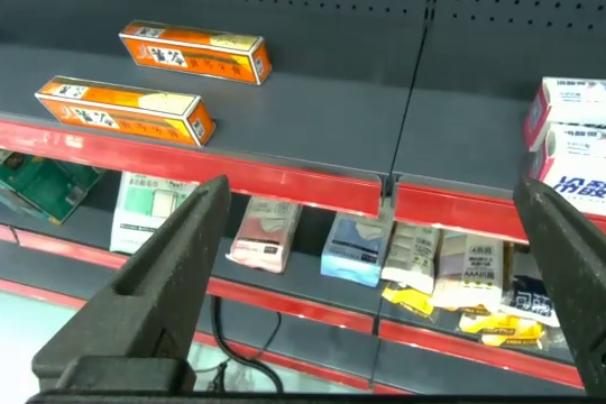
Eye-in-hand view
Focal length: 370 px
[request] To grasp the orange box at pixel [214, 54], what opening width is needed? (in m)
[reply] Close to 0.054 m.
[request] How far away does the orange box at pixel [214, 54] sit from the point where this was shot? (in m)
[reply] The depth is 0.441 m.
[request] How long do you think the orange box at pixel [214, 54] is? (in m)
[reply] I'd say 0.197 m.
